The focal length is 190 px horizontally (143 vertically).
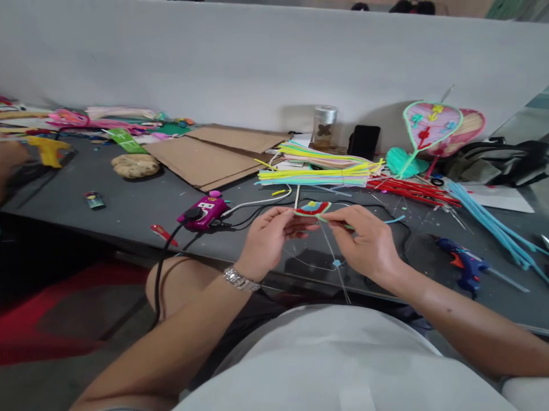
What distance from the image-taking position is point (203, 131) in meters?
0.734

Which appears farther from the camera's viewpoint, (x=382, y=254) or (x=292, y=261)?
(x=292, y=261)

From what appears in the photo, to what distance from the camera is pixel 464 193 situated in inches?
17.00

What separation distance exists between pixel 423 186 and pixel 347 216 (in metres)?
0.446

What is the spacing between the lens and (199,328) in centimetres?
23.4

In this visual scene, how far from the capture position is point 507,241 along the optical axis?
330 mm

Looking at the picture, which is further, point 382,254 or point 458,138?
point 458,138

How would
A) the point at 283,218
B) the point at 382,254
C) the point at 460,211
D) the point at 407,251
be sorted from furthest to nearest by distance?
the point at 460,211 > the point at 407,251 > the point at 283,218 > the point at 382,254

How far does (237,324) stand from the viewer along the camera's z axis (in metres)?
0.367

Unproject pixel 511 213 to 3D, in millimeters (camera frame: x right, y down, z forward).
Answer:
(640, 31, 393)

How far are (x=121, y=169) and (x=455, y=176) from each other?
93.6cm

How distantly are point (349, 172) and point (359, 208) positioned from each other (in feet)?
0.983

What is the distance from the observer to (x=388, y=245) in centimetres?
19.3

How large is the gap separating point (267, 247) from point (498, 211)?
25.06 inches

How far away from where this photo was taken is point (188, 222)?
0.425 meters

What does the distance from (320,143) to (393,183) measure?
0.303 metres

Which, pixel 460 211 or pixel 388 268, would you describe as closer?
pixel 388 268

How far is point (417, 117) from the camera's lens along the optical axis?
0.434m

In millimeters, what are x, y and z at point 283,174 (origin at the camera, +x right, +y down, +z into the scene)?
(26, -112, 512)

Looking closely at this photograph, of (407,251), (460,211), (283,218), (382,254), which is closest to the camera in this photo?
(382,254)

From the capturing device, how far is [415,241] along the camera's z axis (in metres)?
0.367

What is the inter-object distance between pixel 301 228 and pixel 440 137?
1.703ft

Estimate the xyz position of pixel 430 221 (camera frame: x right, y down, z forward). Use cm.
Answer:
(38.8, 5.4, 39.9)
